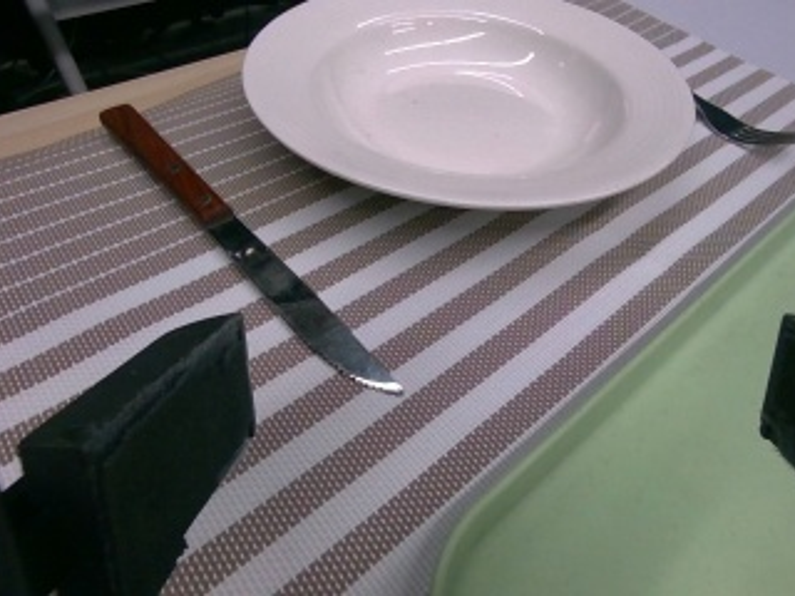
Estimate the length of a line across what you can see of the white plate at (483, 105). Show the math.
Physical size ~ 19.7 cm
Opposite edges: (252, 104), (691, 104)
Apparent size = 691 - 252 = 439 px
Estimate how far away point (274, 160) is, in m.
0.254
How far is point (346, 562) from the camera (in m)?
0.145
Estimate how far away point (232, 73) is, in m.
0.324
